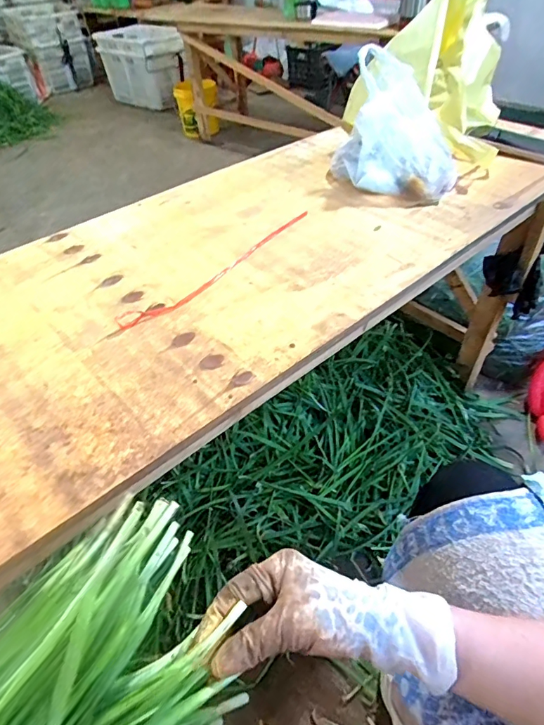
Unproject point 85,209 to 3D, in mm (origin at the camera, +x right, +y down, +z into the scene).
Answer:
(-870, -713, 2084)

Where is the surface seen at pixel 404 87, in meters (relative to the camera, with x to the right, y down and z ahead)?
(0.198, -0.410, 0.665)

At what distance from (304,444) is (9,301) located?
610 millimetres

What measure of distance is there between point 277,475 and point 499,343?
0.666 metres

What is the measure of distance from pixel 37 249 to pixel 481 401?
3.475 feet

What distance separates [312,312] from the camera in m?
0.508

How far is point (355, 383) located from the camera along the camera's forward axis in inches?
40.60

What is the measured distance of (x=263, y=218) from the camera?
0.652 metres

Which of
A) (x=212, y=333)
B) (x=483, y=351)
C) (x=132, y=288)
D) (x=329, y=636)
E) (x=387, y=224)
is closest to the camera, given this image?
(x=329, y=636)

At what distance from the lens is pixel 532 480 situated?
3.153 ft

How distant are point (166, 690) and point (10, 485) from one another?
201 mm

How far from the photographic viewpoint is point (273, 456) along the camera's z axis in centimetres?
90.1

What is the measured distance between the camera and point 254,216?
0.659 m

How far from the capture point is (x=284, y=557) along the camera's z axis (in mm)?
328

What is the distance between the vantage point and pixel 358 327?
50.2 cm

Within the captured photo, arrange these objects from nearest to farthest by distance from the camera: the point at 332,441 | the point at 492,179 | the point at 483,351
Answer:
the point at 492,179, the point at 332,441, the point at 483,351

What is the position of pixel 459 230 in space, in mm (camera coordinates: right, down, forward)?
(257, -182, 611)

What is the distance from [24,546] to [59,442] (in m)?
0.091

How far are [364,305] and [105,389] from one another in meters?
0.293

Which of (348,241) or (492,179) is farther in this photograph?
(492,179)

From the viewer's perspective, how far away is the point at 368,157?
0.695 meters

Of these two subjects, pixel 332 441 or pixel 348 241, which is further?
pixel 332 441

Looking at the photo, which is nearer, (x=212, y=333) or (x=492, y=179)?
(x=212, y=333)
